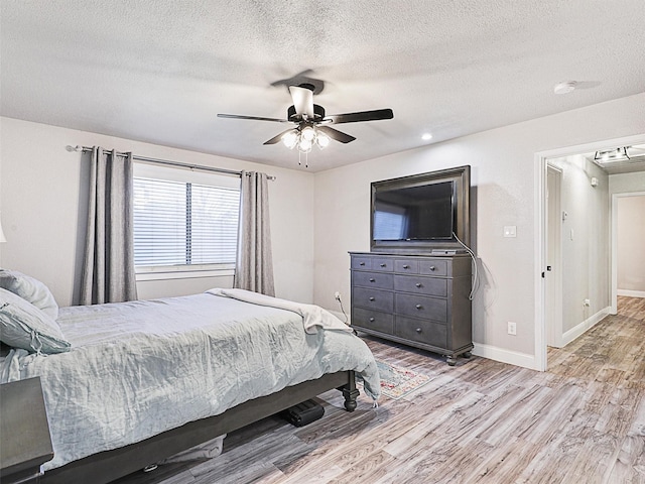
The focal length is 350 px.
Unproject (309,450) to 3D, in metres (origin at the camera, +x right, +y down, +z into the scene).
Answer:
(-0.07, 1.23, 2.10)

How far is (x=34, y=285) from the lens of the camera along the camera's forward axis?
227 centimetres

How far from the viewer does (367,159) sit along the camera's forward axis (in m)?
4.89

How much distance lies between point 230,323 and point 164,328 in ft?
1.20

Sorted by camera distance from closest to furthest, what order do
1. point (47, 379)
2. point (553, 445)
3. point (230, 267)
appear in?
point (47, 379)
point (553, 445)
point (230, 267)

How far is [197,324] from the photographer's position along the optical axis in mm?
2113

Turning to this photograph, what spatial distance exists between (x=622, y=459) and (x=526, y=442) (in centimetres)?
47

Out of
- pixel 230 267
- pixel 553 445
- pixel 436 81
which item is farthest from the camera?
pixel 230 267

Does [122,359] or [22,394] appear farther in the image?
[122,359]

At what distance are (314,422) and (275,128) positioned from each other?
106 inches

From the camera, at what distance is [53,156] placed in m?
3.49

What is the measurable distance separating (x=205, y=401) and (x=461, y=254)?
2.83 m

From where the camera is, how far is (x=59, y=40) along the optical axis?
204cm

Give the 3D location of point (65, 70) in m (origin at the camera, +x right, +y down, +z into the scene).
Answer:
(-1.74, -1.16, 2.38)

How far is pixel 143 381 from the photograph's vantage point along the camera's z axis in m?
1.70

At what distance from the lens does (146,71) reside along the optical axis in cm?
239

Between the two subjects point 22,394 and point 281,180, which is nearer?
point 22,394

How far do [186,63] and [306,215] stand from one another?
11.5 ft

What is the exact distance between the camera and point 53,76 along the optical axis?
246 cm

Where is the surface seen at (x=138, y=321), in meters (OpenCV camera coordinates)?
(-1.18, 0.51, 2.27)

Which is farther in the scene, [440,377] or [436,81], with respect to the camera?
[440,377]

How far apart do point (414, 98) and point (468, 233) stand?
161cm

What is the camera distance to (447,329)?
137 inches
